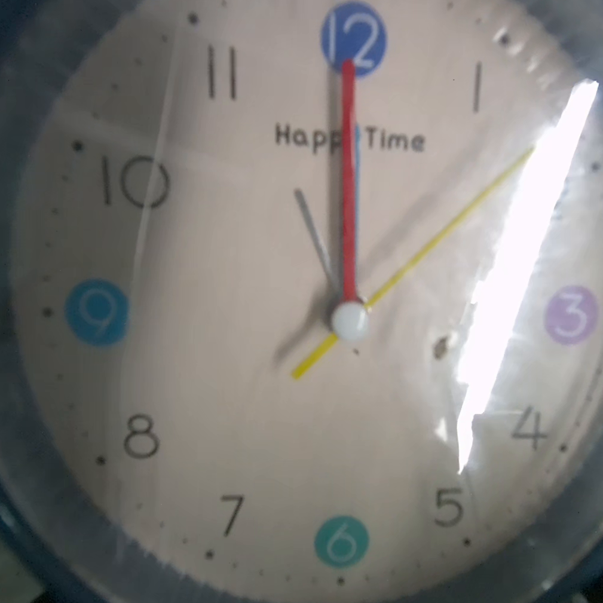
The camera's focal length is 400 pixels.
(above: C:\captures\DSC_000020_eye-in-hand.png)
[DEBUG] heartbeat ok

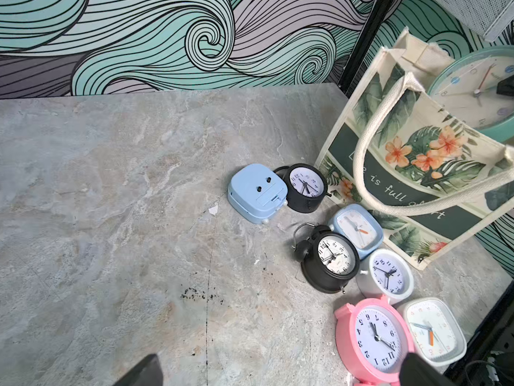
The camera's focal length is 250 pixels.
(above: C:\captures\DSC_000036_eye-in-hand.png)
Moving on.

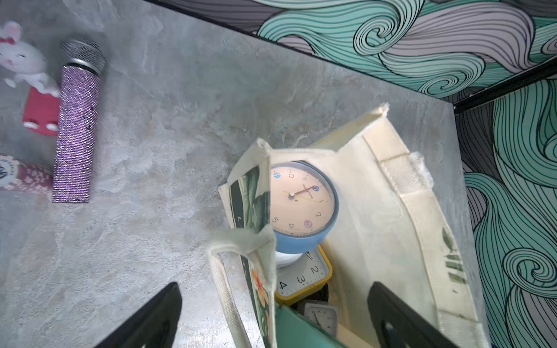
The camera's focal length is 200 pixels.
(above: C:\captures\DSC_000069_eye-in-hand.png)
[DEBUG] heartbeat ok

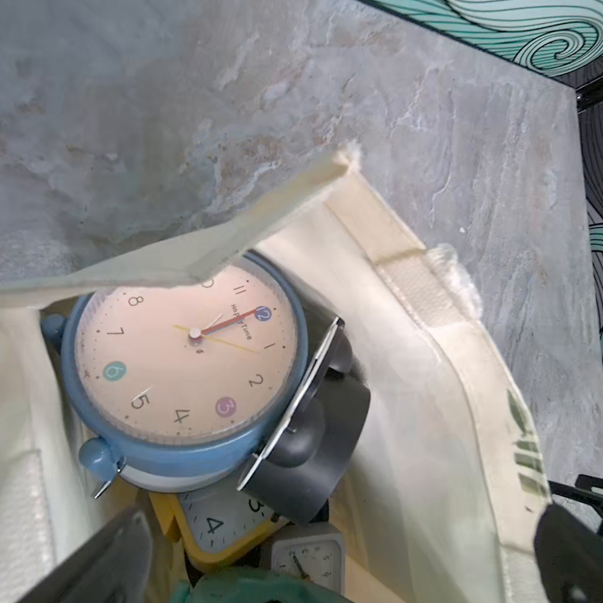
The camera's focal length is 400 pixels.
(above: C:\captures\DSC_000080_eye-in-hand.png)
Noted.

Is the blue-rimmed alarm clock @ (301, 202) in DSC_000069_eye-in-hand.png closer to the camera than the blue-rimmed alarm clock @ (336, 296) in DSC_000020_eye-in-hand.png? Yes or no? No.
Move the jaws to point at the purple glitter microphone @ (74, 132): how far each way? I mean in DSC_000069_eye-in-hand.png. Left 287 mm; up 16 mm.
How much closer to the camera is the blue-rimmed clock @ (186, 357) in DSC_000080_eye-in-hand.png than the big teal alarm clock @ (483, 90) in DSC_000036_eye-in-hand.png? 122 mm.
